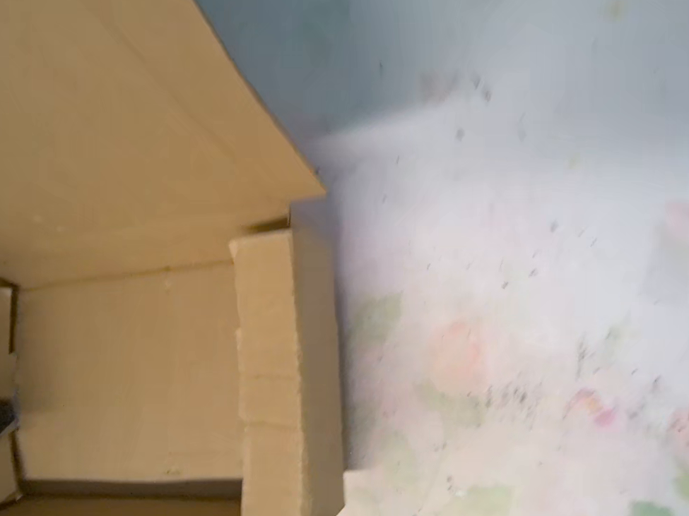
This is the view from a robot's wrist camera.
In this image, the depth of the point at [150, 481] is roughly 37.0cm.
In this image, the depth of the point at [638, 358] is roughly 27.7cm.
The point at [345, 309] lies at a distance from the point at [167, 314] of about 13.2cm.
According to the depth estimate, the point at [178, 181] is 27.2cm from the camera.
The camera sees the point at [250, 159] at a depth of 25.0cm.
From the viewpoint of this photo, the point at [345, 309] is 35.0cm away.
